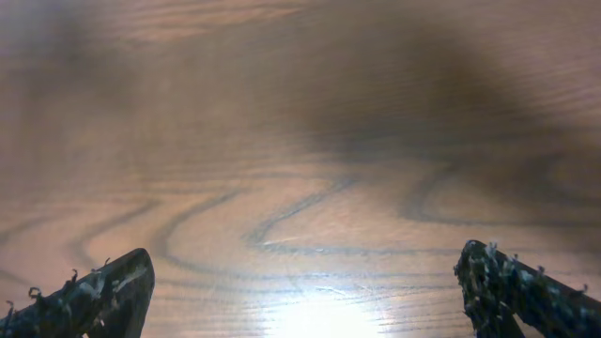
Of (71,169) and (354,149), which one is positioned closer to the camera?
(354,149)

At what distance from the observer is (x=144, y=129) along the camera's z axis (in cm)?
32.0

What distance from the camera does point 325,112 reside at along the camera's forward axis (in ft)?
0.934

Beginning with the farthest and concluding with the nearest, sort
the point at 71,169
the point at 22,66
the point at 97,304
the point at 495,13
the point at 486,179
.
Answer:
the point at 22,66, the point at 71,169, the point at 495,13, the point at 486,179, the point at 97,304

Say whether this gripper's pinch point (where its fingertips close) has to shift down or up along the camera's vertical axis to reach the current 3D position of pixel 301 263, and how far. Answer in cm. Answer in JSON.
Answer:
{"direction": "down", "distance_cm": 4.8}

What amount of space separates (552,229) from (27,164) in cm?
51.5

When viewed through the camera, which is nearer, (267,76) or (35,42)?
(267,76)

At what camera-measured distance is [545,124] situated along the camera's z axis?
247 mm

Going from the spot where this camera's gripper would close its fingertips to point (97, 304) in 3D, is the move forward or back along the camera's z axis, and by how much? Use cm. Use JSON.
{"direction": "back", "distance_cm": 2.5}

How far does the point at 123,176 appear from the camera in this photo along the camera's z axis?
0.314 metres

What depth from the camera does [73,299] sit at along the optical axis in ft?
0.210

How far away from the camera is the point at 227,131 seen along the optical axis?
300mm

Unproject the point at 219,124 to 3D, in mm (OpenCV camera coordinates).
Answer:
(-78, -43, 304)

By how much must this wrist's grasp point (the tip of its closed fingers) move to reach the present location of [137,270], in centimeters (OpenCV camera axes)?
(-4.6, -0.5, -0.8)

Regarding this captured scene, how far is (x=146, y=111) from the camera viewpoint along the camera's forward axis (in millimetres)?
324

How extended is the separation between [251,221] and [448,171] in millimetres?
176

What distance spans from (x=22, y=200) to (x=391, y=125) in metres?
0.399

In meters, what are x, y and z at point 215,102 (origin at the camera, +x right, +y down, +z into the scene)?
(-0.083, -0.066, 0.309)

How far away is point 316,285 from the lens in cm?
25.7

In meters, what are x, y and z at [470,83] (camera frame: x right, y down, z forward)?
(0.151, -0.074, 0.264)

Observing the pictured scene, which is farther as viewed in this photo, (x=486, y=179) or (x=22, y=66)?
(x=22, y=66)

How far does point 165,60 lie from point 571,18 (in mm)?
385

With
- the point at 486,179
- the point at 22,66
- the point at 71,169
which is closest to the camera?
the point at 486,179

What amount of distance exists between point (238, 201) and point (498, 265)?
0.232 m

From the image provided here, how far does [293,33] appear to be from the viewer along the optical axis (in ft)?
1.009

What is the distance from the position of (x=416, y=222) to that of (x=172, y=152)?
240 mm

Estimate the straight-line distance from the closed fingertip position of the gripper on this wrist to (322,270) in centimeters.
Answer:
17.3
